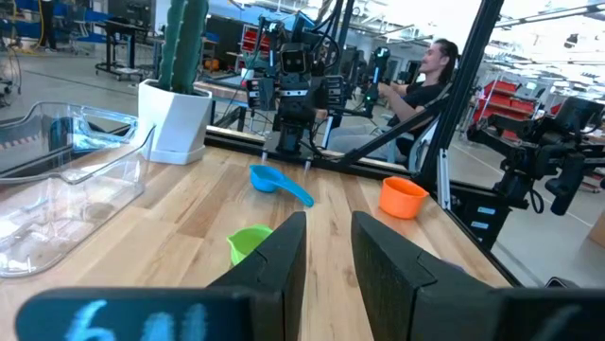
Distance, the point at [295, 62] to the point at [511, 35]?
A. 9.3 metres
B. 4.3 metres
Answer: B
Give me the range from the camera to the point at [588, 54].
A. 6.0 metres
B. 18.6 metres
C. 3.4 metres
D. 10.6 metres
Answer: C
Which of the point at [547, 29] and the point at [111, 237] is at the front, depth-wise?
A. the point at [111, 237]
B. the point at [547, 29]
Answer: A
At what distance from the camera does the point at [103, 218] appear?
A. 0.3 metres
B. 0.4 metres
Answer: B
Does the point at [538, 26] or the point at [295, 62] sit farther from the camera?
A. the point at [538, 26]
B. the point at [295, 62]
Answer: A
